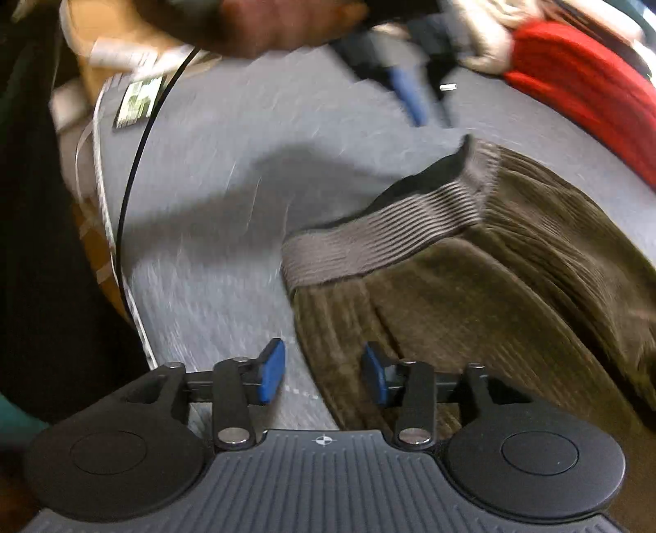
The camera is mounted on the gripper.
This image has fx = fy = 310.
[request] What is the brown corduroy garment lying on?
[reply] It is lying on a grey surface.
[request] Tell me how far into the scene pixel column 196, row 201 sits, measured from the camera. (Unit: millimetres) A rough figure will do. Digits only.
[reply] 275
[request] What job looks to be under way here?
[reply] Handling or folding clothes
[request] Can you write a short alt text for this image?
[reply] A gripper with blue-tipped fingers reaches toward a brown corduroy garment on a grey surface, with folded fabrics behind it.
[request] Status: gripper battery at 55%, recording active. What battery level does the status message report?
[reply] The gripper battery is at 55%.
